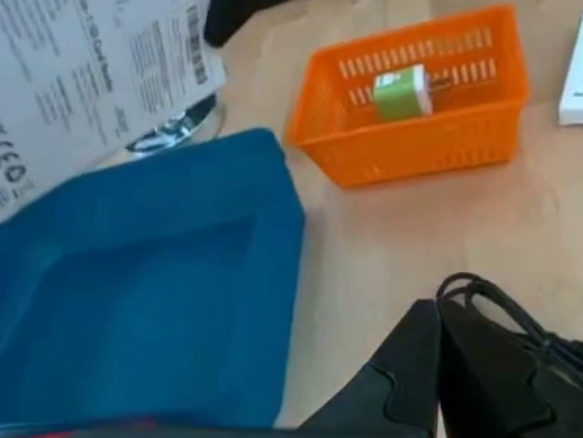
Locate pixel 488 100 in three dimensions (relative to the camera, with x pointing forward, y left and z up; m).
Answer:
(0.364, -0.148, 0.089)

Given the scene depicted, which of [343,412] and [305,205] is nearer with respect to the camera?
[343,412]

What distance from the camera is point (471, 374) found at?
68 mm

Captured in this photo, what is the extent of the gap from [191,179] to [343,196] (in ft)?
0.355

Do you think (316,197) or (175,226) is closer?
(316,197)

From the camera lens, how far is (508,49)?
1.094 ft

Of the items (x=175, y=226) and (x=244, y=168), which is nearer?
(x=244, y=168)

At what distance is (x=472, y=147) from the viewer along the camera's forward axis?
1.015 feet

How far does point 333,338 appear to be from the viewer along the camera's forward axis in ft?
0.951

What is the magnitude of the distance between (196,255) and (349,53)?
19.1cm

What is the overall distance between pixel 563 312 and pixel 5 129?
0.250 metres

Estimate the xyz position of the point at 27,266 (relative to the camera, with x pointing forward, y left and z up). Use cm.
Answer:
(43.9, 20.7, -3.9)

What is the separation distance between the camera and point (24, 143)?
18.8 centimetres

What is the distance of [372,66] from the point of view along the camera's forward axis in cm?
39.2

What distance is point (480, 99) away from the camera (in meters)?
0.369

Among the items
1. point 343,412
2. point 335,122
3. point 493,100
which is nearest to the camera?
point 343,412

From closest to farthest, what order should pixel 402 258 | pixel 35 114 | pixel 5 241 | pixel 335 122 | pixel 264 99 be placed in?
pixel 35 114 < pixel 402 258 < pixel 335 122 < pixel 5 241 < pixel 264 99

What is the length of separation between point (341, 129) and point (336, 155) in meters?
0.079

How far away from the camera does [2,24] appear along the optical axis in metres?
0.167

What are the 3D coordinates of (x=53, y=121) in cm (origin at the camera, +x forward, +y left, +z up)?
(19.2, 8.1, 3.4)

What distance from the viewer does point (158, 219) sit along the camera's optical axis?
1.340 feet

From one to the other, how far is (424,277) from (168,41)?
182 mm

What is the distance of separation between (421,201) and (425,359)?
0.881 ft
